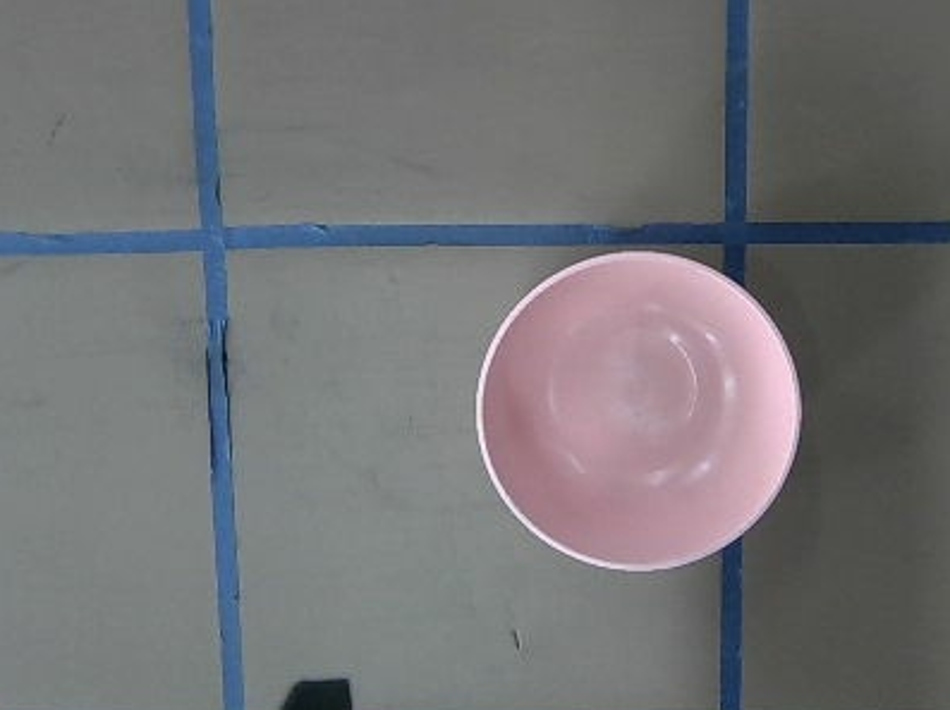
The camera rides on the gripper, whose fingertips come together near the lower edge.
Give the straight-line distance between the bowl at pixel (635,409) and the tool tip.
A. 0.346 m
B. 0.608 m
A.
